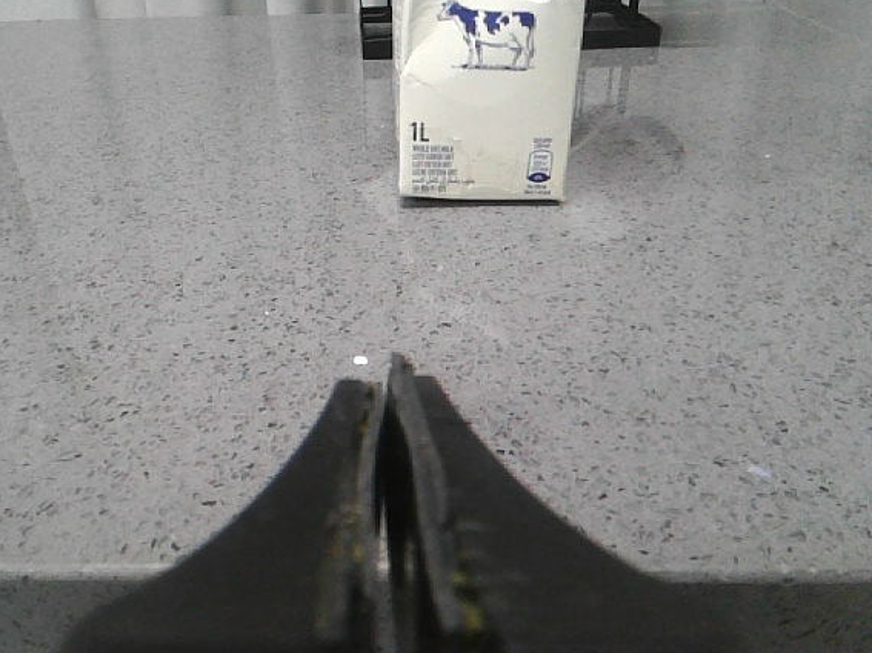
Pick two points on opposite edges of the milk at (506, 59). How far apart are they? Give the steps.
Real span ≈ 7.3 cm
Opposite edges: (394, 59), (577, 59)
Span in the image = 577 − 394 = 183 px
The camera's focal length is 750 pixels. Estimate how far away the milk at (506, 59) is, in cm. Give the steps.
Distance = focal length × real span ÷ span in the image = 750 × 7.3 ÷ 183 = 29.9 cm
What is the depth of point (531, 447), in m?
0.202
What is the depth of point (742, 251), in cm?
29.2
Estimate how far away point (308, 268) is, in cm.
29.3
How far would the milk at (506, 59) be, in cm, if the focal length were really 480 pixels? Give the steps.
Distance = focal length × real span ÷ span in the image = 480 × 7.3 ÷ 183 = 19.1 cm
